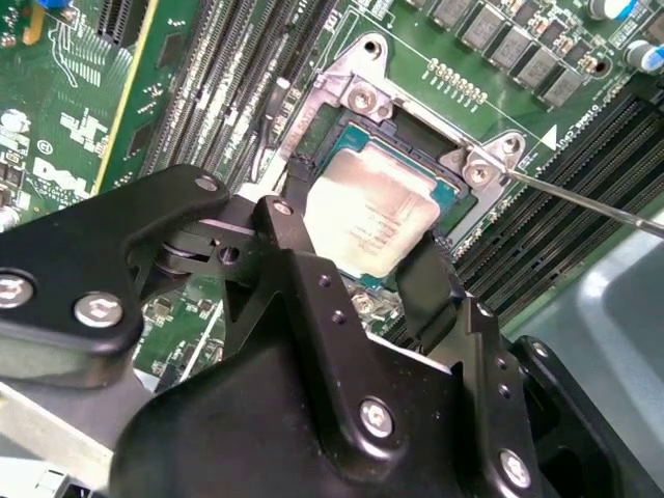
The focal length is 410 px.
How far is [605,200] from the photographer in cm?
14.4

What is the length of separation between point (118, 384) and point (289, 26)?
0.344 feet

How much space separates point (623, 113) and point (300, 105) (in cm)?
10.1

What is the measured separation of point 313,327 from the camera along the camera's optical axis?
0.072 m

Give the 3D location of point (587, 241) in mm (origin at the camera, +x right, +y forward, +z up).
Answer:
(97, 154, 2)

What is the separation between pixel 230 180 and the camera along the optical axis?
14.7 centimetres

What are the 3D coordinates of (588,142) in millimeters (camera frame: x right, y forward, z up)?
(82, 130, 33)

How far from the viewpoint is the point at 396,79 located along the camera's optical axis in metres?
0.128

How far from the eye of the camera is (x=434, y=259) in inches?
5.42

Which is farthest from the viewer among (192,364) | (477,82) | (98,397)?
(192,364)

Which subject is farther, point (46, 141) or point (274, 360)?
point (46, 141)

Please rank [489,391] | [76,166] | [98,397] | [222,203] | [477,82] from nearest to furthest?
[98,397] < [489,391] < [222,203] < [477,82] < [76,166]

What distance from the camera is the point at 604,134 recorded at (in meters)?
0.130

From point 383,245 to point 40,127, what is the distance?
12.8 centimetres

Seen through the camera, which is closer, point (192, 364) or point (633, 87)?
point (633, 87)

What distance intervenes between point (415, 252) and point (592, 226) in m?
0.066

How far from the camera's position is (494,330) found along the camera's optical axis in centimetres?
10.6

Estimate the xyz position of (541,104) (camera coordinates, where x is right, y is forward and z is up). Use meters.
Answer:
(0.067, 0.130, 0.045)

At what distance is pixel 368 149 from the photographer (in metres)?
0.135

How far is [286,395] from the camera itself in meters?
0.066

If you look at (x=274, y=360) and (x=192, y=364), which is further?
(x=192, y=364)

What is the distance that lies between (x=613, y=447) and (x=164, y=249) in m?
0.111

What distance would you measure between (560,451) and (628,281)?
8.8cm
